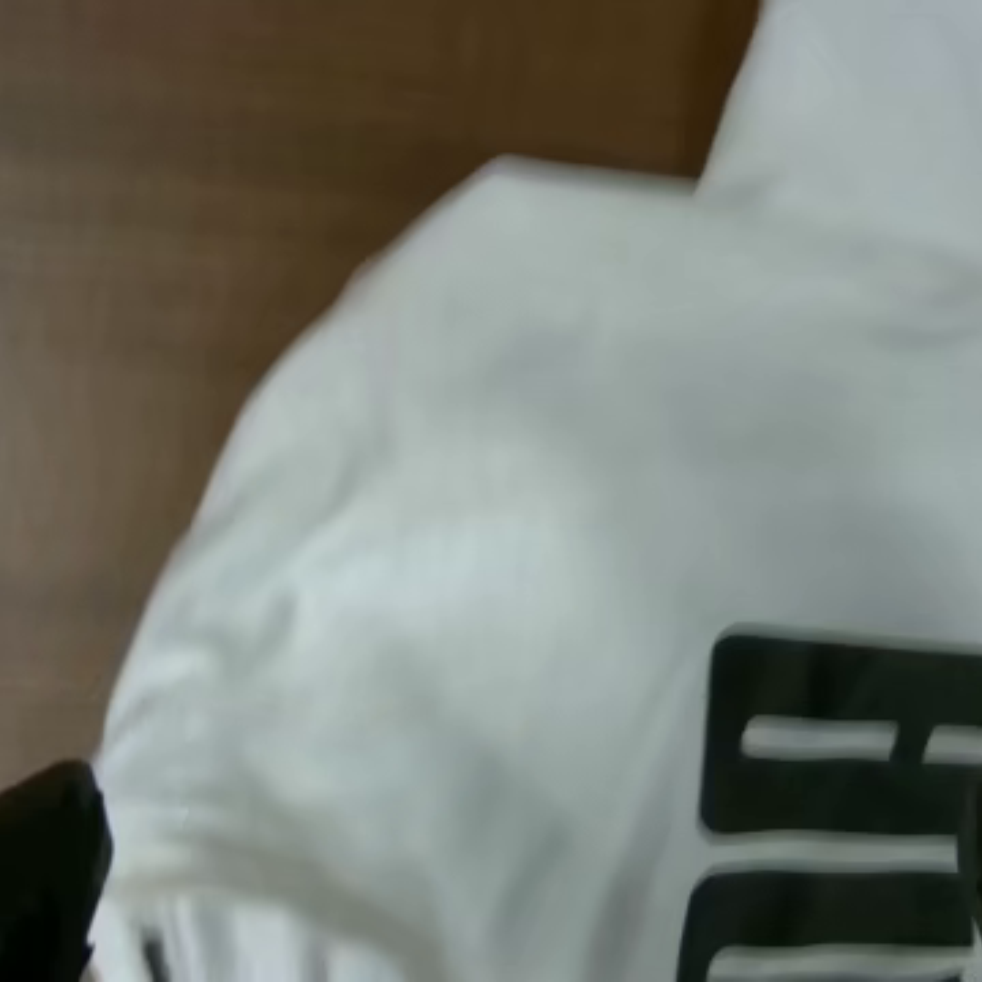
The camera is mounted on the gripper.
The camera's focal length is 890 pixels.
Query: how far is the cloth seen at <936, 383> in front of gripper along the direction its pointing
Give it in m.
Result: 0.147 meters or so.
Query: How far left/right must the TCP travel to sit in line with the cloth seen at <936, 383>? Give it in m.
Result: 0.103 meters to the right.
